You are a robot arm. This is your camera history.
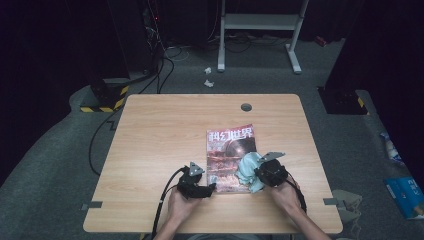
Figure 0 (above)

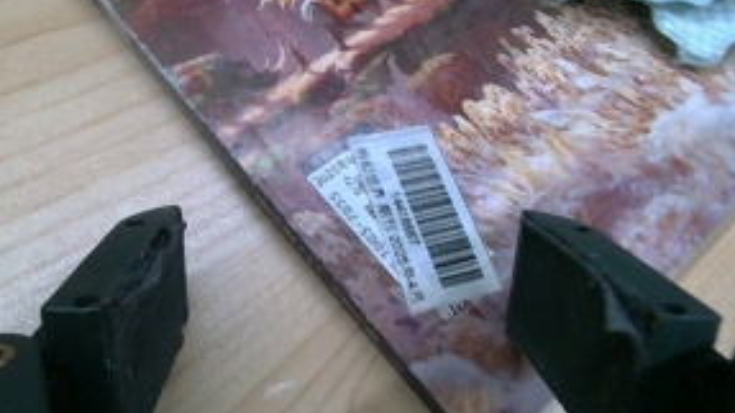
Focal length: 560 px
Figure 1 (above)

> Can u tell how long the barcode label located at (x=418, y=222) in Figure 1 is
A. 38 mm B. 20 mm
A
